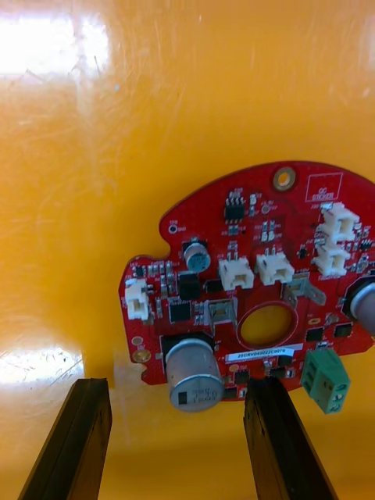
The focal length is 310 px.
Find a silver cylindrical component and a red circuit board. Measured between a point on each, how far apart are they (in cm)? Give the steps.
Silver cylindrical component: at (193, 376), depth ~ 8.6 cm
Red circuit board: at (296, 217), depth ~ 8.5 cm
Gap across the image ~ 5.3 cm
Depth gap = 8.6 - 8.5 = 0.1 cm
Distance = sqrt(gap across the image**2 + depth gap**2) = sqrt(5.3**2 + 0.1**2) = 5.3 cm
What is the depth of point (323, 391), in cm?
10.5
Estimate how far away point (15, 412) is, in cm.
10.5
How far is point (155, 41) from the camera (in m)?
0.08
